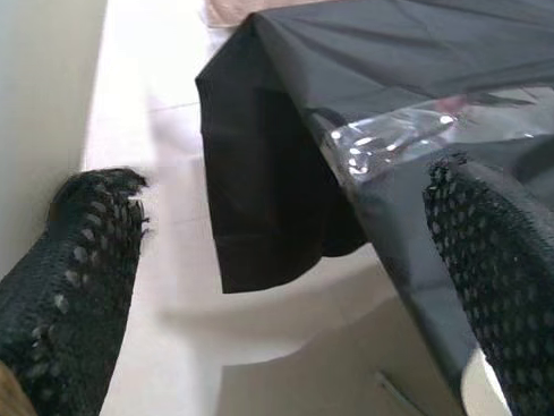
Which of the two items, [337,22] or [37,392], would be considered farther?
[337,22]

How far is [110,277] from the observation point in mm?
76

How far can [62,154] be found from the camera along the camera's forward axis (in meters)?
0.083

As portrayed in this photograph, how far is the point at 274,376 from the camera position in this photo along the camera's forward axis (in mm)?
871

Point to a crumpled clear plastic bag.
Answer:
[432, 128]

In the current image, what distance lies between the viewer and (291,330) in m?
0.930

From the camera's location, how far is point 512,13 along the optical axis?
445 mm

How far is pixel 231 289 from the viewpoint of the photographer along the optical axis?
2.784 feet

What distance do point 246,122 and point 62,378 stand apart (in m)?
0.515

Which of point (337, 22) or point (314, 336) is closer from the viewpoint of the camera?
point (337, 22)

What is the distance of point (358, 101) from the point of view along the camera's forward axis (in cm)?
33.9

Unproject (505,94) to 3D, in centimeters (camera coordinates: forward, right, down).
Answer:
(33.9, 16.8, -8.3)

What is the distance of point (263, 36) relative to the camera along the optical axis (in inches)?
17.24

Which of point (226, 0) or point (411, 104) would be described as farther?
point (226, 0)

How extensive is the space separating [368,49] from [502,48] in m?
0.113

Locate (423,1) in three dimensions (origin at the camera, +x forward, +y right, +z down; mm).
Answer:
(467, 151, -214)

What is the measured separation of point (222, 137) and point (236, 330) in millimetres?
483

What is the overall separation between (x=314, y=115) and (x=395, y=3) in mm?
213
